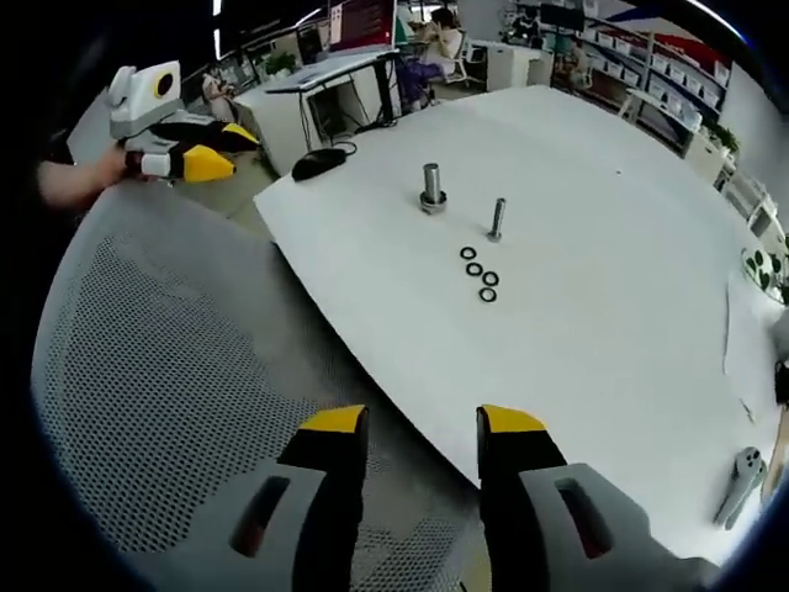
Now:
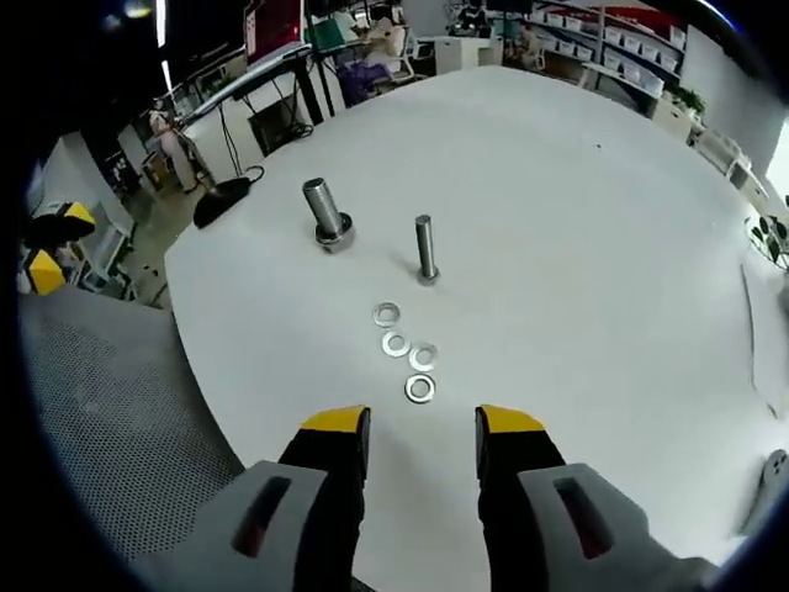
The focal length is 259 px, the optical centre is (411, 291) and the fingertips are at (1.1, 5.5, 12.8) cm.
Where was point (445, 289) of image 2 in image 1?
[504, 246]
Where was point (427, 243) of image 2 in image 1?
[499, 216]
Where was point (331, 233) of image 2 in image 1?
[432, 201]
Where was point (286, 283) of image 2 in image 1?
[393, 228]
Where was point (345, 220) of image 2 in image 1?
[442, 195]
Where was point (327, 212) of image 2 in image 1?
[434, 187]
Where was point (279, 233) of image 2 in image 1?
[381, 196]
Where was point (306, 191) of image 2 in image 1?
[425, 171]
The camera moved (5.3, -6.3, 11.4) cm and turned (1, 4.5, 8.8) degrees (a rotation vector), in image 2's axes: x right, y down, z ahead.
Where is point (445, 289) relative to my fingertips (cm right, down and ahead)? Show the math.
Same point in image 1: (504, 246)
Lens distortion: too large to triangulate
Depth by eye ≈ 19.2 cm
Right of the camera = (x - centre x) * depth / focal length = (445 - 411) * 19.2 / 259 = 2.5 cm
Down from the camera = (y - centre y) * depth / focal length = (289 - 291) * 19.2 / 259 = -0.1 cm
From the fingertips = (right, down, depth) - fingertips = (2.5, -0.1, 19.2) - (1.1, 5.5, 12.8) = (1.4, -5.6, 6.4) cm
Between the fingers? no
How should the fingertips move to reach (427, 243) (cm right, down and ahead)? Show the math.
Same point in image 1: (499, 216)
Lens distortion: too large to triangulate
Depth by eye ≈ 15.7 cm
Right of the camera = (x - centre x) * depth / focal length = (427 - 411) * 15.7 / 259 = 1.0 cm
Down from the camera = (y - centre y) * depth / focal length = (243 - 291) * 15.7 / 259 = -2.9 cm
From the fingertips = (right, down, depth) - fingertips = (1.0, -2.9, 15.7) - (1.1, 5.5, 12.8) = (-0.1, -8.4, 2.9) cm
Between the fingers? no
